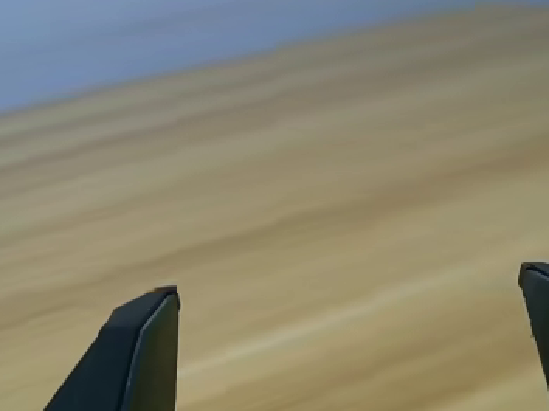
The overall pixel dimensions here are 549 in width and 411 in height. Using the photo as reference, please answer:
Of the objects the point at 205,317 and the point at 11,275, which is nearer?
the point at 205,317

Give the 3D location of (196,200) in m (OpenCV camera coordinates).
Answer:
(-0.060, -0.003, 0.476)

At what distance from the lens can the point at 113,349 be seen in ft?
0.309

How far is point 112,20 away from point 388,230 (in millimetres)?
519

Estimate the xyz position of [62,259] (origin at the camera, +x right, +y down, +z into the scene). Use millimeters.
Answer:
(-140, 36, 404)

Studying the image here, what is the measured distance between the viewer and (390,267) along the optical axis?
35.9 centimetres

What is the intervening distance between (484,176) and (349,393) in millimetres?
260

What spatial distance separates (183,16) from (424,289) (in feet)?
1.926

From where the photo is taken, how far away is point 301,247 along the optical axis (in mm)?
394

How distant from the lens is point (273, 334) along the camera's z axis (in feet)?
1.020

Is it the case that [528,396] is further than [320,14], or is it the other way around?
[320,14]

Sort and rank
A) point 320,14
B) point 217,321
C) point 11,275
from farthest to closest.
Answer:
1. point 320,14
2. point 11,275
3. point 217,321

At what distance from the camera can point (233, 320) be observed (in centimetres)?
32.6

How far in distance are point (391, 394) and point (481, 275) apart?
11.1 cm

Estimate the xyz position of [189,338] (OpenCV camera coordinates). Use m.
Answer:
(-0.044, 0.070, 0.315)

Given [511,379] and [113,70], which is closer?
[511,379]

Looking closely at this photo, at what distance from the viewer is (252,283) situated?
14.17 inches

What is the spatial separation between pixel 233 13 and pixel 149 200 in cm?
43.2

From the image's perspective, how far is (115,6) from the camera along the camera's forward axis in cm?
77.0

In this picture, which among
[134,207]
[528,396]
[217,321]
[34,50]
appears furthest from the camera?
[34,50]

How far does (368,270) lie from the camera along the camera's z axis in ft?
1.174

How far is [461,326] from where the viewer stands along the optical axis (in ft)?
0.975

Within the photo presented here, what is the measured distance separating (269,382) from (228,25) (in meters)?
0.645
